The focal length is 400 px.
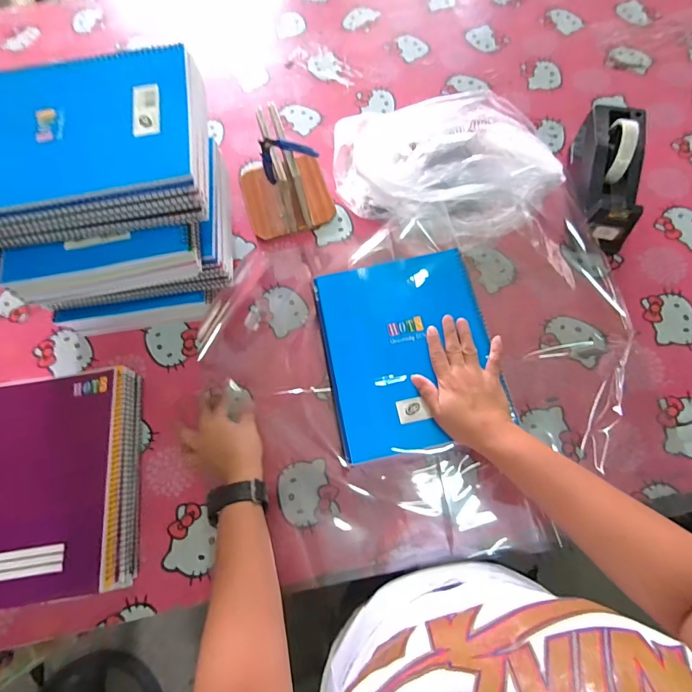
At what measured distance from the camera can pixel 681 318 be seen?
21.90 inches

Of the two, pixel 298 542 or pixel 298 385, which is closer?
pixel 298 542

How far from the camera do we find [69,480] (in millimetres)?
517

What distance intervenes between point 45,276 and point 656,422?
77.3 cm

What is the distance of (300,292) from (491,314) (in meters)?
0.287

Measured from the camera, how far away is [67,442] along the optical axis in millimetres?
530

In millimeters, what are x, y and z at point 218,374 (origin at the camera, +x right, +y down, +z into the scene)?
(-177, 39, 572)

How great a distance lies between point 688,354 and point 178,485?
0.705 metres

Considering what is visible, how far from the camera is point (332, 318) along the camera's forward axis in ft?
1.733

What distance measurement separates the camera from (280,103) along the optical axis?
0.756 meters

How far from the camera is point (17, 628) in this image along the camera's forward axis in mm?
491

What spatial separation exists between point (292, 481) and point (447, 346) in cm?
26.2

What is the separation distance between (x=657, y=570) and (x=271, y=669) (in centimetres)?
32.9

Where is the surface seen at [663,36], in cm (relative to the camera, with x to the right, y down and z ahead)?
(61.5, -60.0, 74.6)

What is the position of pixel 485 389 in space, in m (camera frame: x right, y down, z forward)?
(0.161, 0.049, 0.459)

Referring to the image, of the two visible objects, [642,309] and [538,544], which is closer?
[538,544]

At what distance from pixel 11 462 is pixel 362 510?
1.409 feet

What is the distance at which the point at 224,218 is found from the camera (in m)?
0.562

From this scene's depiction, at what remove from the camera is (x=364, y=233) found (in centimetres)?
64.0

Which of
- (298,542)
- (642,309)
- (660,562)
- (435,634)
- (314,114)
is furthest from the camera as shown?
(314,114)

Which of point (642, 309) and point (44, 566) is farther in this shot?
point (642, 309)

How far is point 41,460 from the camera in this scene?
20.35 inches

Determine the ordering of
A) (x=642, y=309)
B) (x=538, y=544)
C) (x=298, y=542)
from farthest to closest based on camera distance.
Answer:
(x=642, y=309)
(x=298, y=542)
(x=538, y=544)
